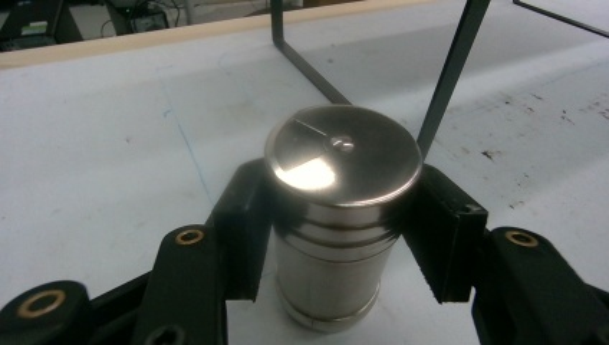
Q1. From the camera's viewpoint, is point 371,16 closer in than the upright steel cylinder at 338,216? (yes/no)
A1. no

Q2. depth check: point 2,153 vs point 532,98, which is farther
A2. point 532,98

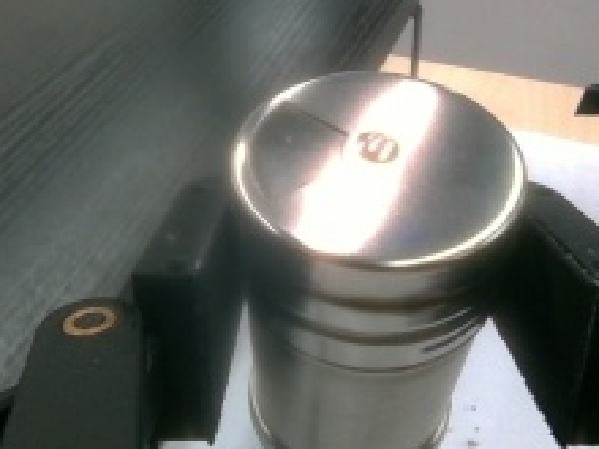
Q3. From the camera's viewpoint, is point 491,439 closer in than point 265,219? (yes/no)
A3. no

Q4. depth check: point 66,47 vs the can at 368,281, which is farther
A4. point 66,47

